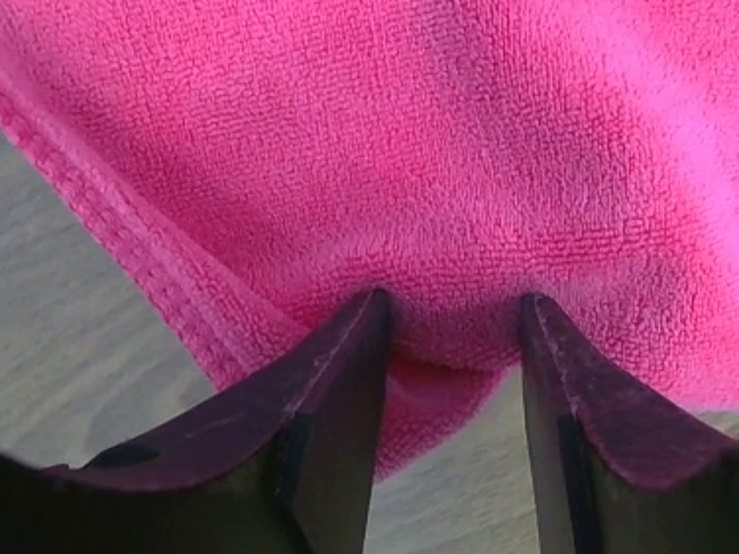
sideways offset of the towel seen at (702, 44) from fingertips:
Right: 0.047 m
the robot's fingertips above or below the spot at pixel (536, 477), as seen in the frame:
Above
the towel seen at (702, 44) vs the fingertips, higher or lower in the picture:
Higher
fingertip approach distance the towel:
0.035 m
